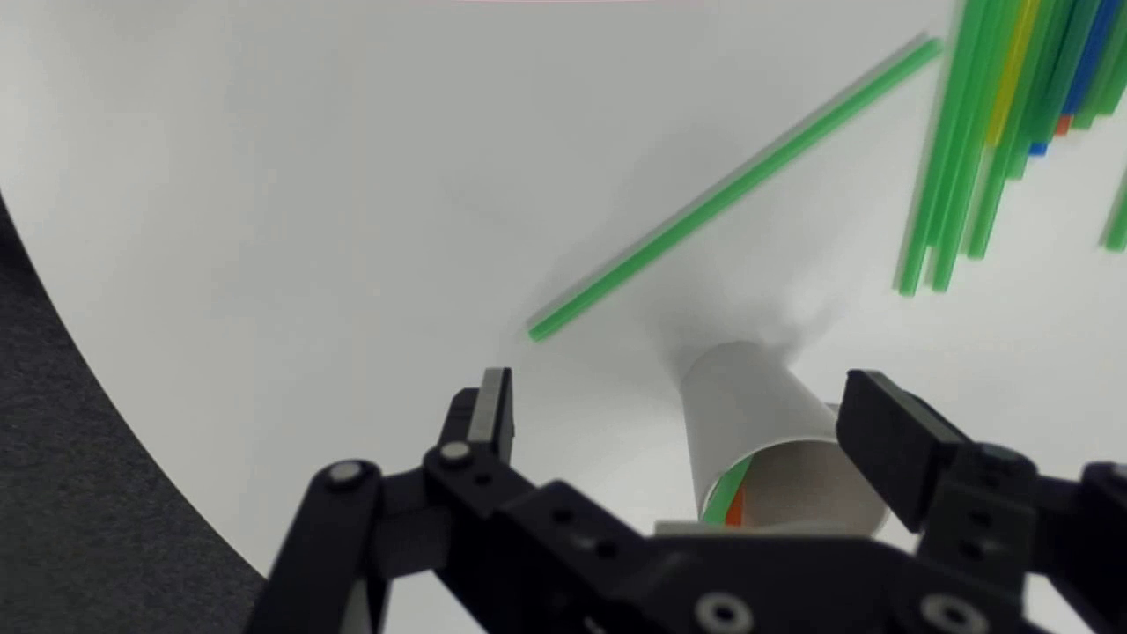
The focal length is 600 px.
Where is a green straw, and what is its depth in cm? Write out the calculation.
Pixel: (925, 51)
Edges: (531, 337), (938, 42)
Size in pixels = sqrt((938 - 531)^2 + (337 - 42)^2) = 503 px
Actual size ≈ 25.3 cm
Depth = focal length * actual size / size in pixels = 600 * 25.3 / 503 = 30.2 cm
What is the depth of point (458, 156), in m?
0.313
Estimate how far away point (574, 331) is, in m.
0.359
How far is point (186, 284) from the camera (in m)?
0.348
